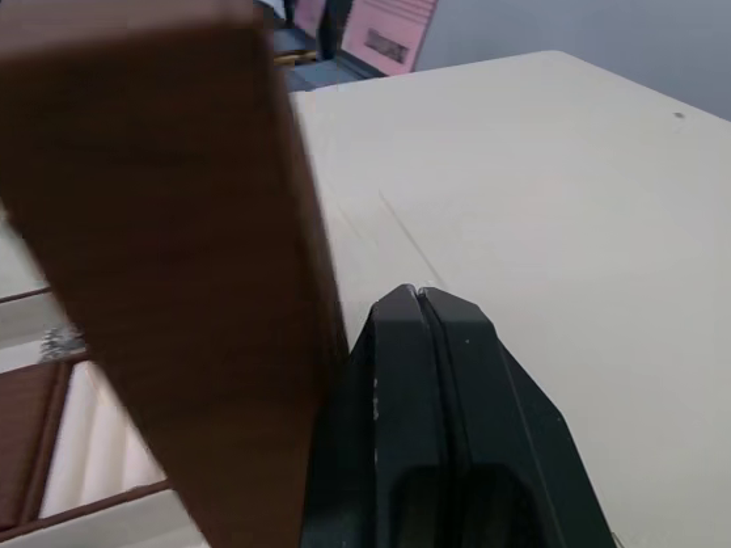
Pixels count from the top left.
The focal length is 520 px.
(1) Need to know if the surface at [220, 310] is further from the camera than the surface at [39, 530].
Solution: no
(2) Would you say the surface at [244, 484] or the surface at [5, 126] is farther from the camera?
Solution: the surface at [244, 484]
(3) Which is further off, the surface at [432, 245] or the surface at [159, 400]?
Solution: the surface at [432, 245]
